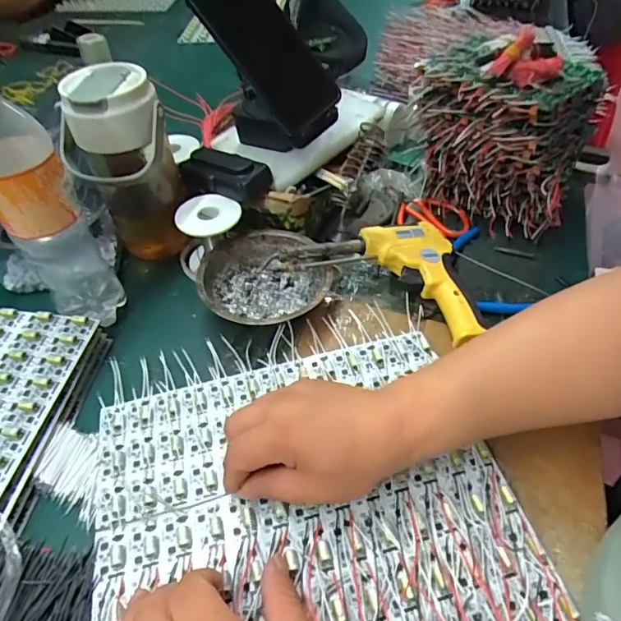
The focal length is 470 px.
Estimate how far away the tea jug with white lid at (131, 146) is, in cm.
46.2
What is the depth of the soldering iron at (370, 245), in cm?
46.3
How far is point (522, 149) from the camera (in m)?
0.45
